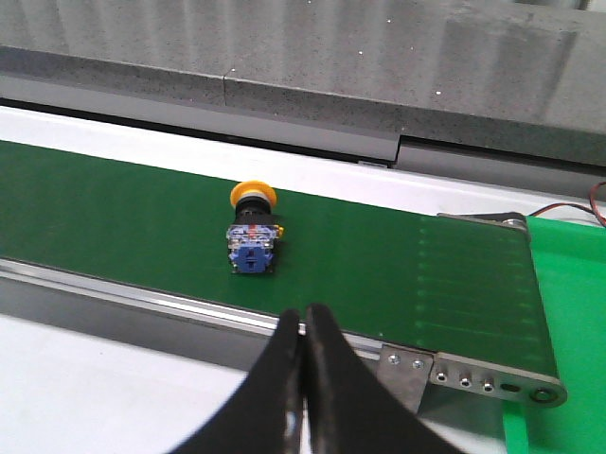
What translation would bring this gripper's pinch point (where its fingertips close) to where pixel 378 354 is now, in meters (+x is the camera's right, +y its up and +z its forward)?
(0.050, -0.062, 0.203)

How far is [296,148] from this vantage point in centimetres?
64.0

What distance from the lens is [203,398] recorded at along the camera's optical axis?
351 mm

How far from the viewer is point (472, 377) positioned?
30.2 centimetres

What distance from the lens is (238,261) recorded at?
1.125ft

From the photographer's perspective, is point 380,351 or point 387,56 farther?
point 387,56

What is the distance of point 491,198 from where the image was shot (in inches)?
22.61

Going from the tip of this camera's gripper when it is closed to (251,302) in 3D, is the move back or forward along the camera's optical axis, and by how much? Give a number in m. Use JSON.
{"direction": "forward", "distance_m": 0.217}

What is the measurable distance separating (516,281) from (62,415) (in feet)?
1.144

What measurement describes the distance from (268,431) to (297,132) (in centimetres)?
57.7

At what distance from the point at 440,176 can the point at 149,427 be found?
1.486 ft

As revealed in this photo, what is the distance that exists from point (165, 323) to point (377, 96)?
0.368 meters

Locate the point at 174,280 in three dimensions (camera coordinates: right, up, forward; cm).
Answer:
(-9.3, -4.8, 34.5)

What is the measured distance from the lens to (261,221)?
356mm

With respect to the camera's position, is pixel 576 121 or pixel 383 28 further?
pixel 383 28

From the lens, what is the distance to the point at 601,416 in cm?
34.6

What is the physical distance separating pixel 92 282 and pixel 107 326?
50 millimetres

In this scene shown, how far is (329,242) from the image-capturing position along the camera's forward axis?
38.7 centimetres

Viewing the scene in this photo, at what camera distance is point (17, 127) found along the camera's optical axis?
65.6cm

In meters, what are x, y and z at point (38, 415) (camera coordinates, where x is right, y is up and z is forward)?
(-0.186, -0.142, 0.335)

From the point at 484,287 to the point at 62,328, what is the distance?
1.125ft

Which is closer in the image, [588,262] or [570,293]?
[570,293]

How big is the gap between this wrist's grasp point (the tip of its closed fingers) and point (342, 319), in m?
0.213

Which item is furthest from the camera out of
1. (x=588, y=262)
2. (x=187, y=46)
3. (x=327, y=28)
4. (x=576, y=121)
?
(x=327, y=28)

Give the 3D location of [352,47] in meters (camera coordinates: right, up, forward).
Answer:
(0.080, 0.255, 0.710)

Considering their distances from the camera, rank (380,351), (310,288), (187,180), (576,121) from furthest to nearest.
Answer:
1. (576,121)
2. (187,180)
3. (310,288)
4. (380,351)

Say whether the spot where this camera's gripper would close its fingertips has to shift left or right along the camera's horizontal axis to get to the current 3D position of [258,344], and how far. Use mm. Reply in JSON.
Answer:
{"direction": "left", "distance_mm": 33}
